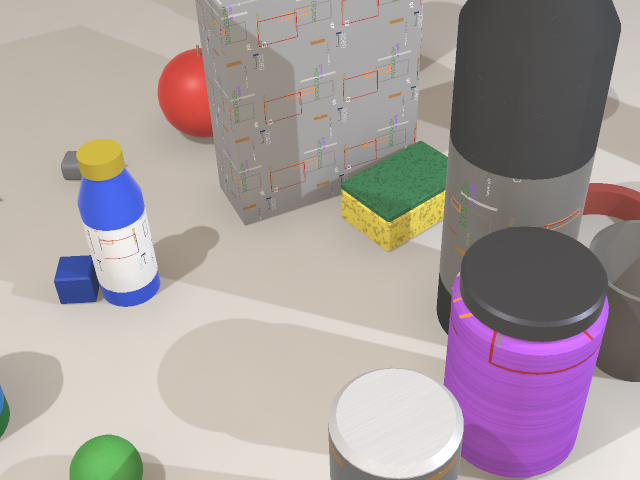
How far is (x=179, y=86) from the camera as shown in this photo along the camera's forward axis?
77.9 centimetres

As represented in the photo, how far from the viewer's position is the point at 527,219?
1.766 ft

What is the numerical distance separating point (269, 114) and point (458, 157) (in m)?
0.19

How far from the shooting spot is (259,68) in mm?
649

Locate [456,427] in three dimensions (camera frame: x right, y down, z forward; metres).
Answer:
(0.065, 0.090, 0.432)

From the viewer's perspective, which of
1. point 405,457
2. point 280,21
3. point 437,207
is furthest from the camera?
point 437,207

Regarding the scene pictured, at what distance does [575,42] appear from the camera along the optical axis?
466mm

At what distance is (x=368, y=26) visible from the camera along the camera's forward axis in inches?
26.32

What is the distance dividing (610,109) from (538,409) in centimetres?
43.3

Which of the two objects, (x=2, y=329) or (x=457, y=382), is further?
(x=2, y=329)

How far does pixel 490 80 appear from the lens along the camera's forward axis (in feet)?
1.60

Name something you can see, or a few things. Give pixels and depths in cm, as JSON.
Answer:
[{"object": "jar", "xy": [524, 347], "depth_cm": 47.1}, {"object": "bottle", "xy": [116, 225], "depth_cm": 61.9}]

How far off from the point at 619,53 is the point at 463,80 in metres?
0.48

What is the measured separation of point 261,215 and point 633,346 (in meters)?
0.31

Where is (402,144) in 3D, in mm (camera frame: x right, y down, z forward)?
(69, -80, 756)

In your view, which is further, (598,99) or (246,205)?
(246,205)

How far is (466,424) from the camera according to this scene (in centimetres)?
53.3

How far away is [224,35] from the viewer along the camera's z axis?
62.0 centimetres
